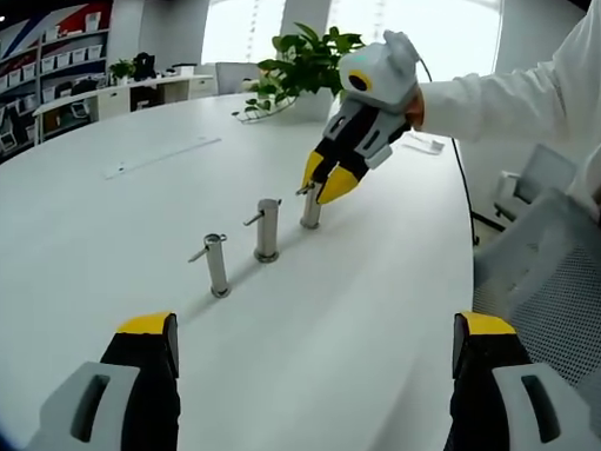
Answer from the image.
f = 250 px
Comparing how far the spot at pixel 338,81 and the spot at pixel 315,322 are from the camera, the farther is the spot at pixel 338,81.
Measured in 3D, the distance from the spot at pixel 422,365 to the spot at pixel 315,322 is 107 mm.
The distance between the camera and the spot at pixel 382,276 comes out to 265 mm.
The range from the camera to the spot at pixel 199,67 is 3310 mm.
